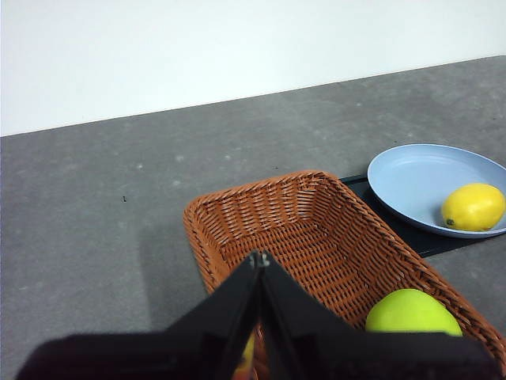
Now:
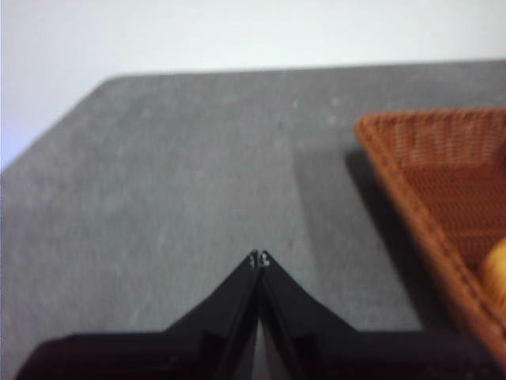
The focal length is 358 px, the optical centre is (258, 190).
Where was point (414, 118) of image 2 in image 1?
[238, 192]
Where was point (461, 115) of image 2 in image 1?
[275, 181]
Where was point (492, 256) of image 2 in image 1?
hidden
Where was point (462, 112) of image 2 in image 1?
[276, 179]
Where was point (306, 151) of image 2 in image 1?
[152, 228]
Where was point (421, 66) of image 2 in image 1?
[256, 100]
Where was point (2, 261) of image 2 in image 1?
out of view
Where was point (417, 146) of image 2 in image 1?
[245, 215]
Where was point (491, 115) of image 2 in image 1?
[298, 177]
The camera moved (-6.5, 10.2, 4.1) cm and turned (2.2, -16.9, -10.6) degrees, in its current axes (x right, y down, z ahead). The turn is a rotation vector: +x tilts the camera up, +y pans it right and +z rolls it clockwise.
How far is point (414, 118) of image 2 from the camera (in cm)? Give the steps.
Same point in image 1: (238, 192)
Lens distortion: small
Corrected for the turn = (238, 192) rotated by (-2.2, 16.9, 10.6) degrees = (343, 212)
Parallax in y = 212 - 118 = 94 px
Pixels from centre = 212 - 190 = 22 px
Depth = (focal length * move down - pixels from centre * move ahead) / parallax = (358 * 10.2 - 22 * 4.1) / 94 = (3651.6 - 90.2) / 94 = 3561.4 / 94 = 37.9 cm
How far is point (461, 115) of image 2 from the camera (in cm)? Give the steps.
Same point in image 1: (275, 181)
Lens distortion: small
Corrected for the turn = (275, 181) rotated by (-2.2, 16.9, 10.6) degrees = (385, 208)
Parallax in y = 208 - 115 = 93 px
Pixels from centre = 208 - 190 = 18 px
Depth = (focal length * move down - pixels from centre * move ahead) / parallax = (358 * 10.2 - 18 * 4.1) / 93 = (3651.6 - 73.8) / 93 = 3577.8 / 93 = 38.5 cm
